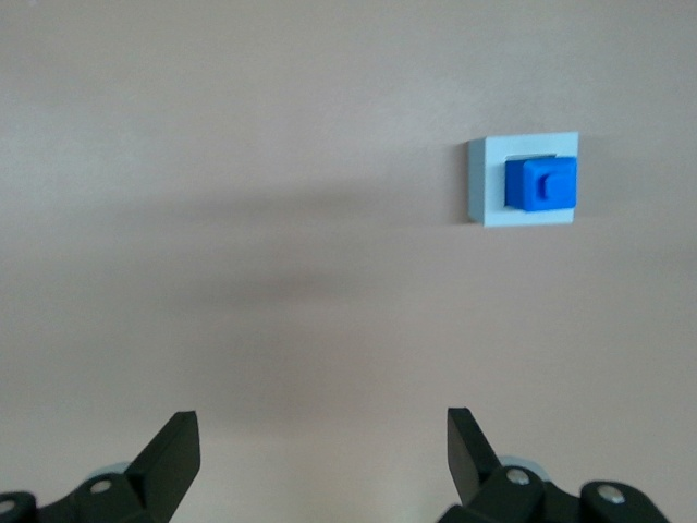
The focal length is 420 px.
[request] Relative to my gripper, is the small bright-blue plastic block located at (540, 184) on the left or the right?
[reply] Right, that's it.
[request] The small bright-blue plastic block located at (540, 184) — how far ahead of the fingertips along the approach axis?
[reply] About 236 mm along the axis.
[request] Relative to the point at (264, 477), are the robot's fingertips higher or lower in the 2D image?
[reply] The robot's fingertips are higher in the 2D image.
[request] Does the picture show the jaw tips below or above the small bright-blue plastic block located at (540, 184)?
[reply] In the picture, the jaw tips are below the small bright-blue plastic block located at (540, 184).
